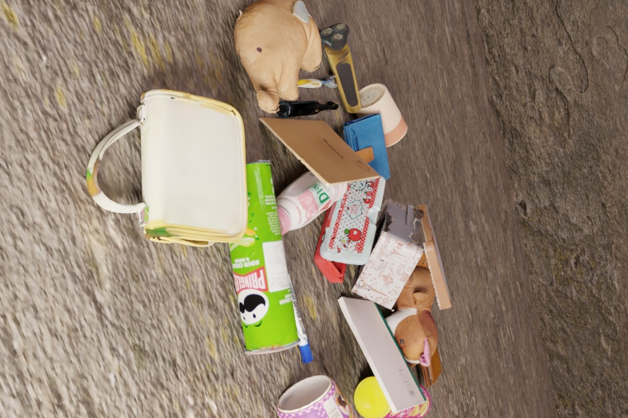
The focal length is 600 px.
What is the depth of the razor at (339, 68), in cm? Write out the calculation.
Edges: (336, 23), (351, 113)
True span parallel to the image plane ~ 17.2 cm
Apparent span = sqrt((351 - 336)**2 + (113 - 23)**2) = 91 px
Depth = focal length * true span / apparent span = 600 * 17.2 / 91 = 113.4 cm
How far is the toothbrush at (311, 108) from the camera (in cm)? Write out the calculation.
Edges: (278, 108), (338, 108)
True span parallel to the image plane ~ 10.1 cm
Apparent span = 338 - 278 = 60 px
Depth = focal length * true span / apparent span = 600 * 10.1 / 60 = 101.0 cm
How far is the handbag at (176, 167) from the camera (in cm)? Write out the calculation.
Edges: (86, 167), (246, 168)
True span parallel to the image plane ~ 17.2 cm
Apparent span = sqrt((246 - 86)**2 + (168 - 167)**2) = 160 px
Depth = focal length * true span / apparent span = 600 * 17.2 / 160 = 64.5 cm
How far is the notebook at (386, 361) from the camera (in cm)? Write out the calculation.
Edges: (354, 298), (409, 408)
True span parallel to the image plane ~ 21.5 cm
Apparent span = sqrt((409 - 354)**2 + (408 - 298)**2) = 123 px
Depth = focal length * true span / apparent span = 600 * 21.5 / 123 = 104.9 cm
